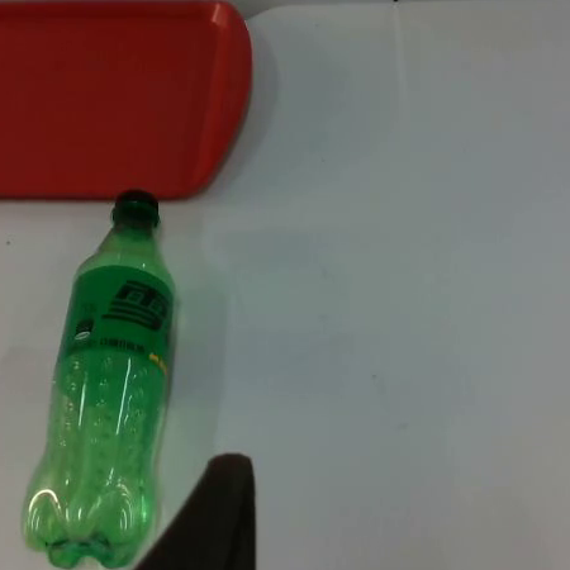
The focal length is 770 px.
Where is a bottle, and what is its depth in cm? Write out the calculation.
Position in the image: (90, 504)
Edge pixels: (56, 369), (166, 393)
Size in pixels = √((166 − 56)² + (393 − 369)²) = 113 px
Physical size ≈ 6.0 cm
Depth = focal length × physical size ÷ size in pixels = 770 × 6.0 ÷ 113 = 40.9 cm
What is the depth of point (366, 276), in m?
0.521
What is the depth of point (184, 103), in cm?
64.1
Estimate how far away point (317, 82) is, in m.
0.664
